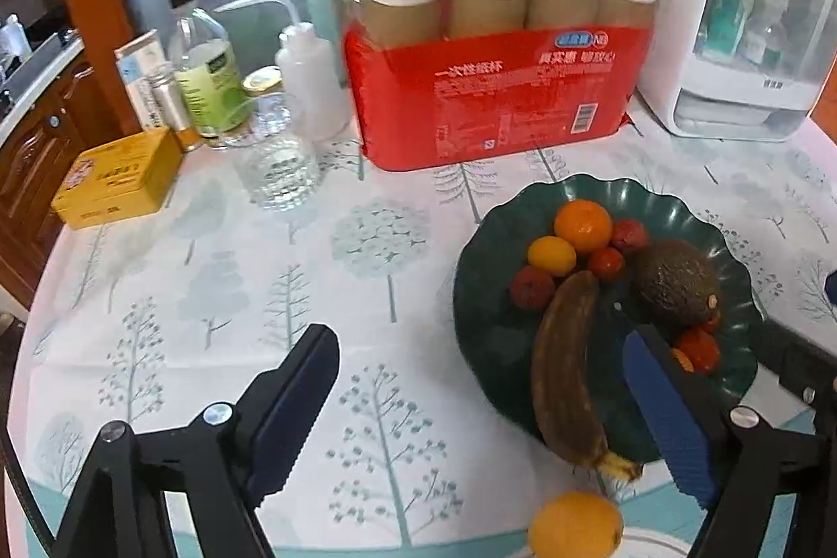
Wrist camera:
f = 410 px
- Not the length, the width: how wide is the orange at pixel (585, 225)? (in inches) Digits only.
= 1.8
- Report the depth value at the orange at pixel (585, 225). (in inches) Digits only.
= 12.2
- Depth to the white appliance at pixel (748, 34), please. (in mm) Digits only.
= 354
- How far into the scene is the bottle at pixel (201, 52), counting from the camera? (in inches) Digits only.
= 13.6
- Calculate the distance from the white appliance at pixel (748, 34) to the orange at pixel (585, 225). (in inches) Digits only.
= 12.2
